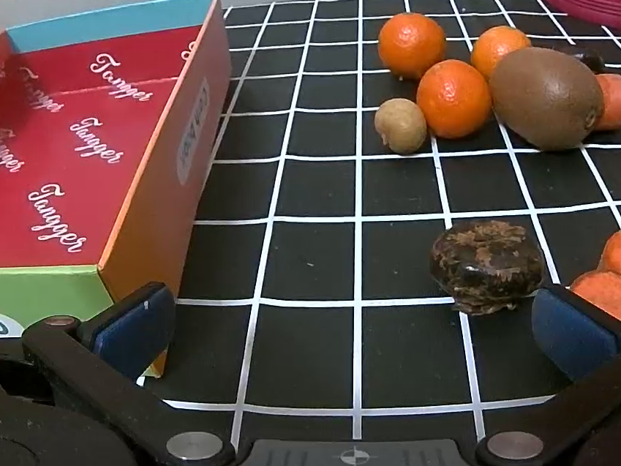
Is the x-value of the brown kiwi larger than that of the small tan fruit near (401, 125) in the image?
yes
Suppose the small tan fruit near (401, 125) leans over sideways onto the brown kiwi. Which side of the small tan fruit near (401, 125) should be propped, right or left, camera's view?
right
From the middle of the image, which direction, right or left, should a sideways sweep go so that it meets the empty red cardboard box near (12, 156) on its way to the border?
left
Suppose another picture is butted against this photo's left edge. Is the empty red cardboard box near (12, 156) nearer that shared border than the opposite edge?
yes
To centre the dark wrinkled fruit near (486, 266) in the photo, should the dark wrinkled fruit near (486, 266) be slid left or right, as seen from the camera?
left
